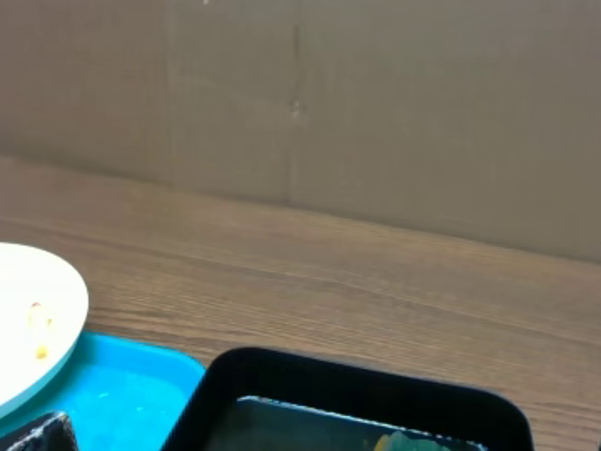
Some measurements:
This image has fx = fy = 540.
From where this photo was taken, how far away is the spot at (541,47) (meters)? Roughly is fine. about 0.52 meters
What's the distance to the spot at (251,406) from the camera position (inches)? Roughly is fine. about 14 inches
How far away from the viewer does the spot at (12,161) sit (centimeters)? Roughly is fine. about 73 centimeters
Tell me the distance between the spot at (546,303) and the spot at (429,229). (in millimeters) about 168 millimeters
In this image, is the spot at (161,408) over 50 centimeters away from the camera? no
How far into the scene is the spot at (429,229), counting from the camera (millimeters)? about 630 millimeters
